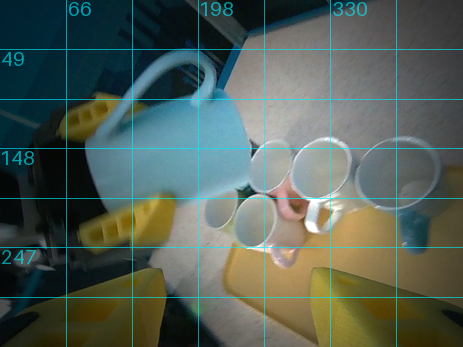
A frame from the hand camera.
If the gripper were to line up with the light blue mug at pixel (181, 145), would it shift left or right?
left

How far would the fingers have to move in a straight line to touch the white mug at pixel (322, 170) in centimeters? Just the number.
32.0

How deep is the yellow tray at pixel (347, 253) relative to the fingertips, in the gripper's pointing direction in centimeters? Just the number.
24.6

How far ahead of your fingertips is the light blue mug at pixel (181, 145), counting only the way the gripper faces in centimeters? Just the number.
10.8

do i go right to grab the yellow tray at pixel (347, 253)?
Yes.

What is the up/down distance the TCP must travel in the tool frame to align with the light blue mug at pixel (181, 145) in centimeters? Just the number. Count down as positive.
-0.8

